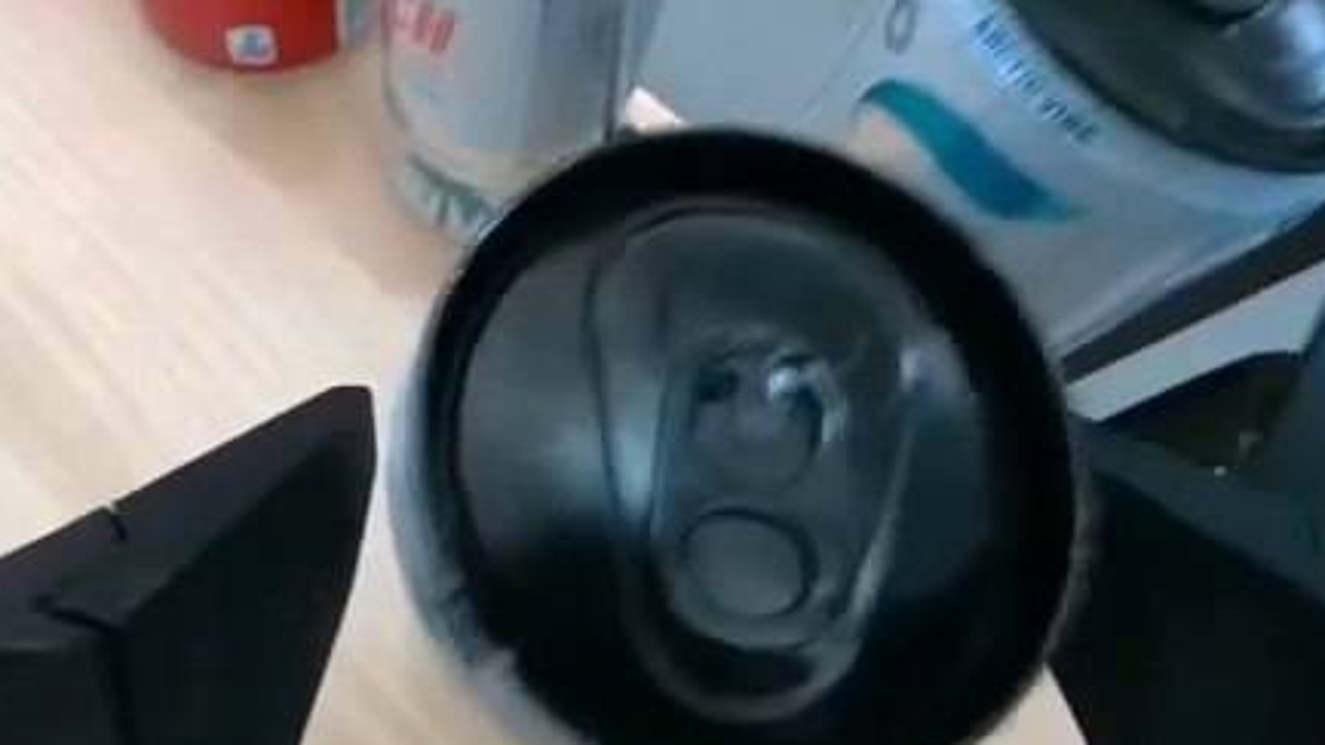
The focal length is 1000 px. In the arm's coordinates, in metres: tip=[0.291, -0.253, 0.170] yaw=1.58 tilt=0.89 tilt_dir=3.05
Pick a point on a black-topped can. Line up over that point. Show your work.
Black-topped can: at (737, 436)
Spot straight below the gripper: (683, 432)
Gap right in the picture ~ -0.002 m
Gap up in the picture ~ -0.011 m
Picture right, in the arm's axes = (cos(yaw), sin(yaw)) = (cos(1.58), sin(1.58)) = (-0.009, 1.000)
Picture up, in the arm's axes = (-sin(yaw), cos(yaw)) = (-1.000, -0.009)
Move = gap right * picture right + gap up * picture up = -0.002 * (-0.009, 1.000) + (-0.011) * (-1.000, -0.009) = (0.011, -0.002) m
Goal = tip + move = (0.291, -0.253) + (0.011, -0.002) = (0.302, -0.255) m
Length of the move = sqrt(0.011**2 + (-0.002)**2) = 0.011 m
Lined up before moving (within 0.02 m)? 0.011 < 0.02, so yes
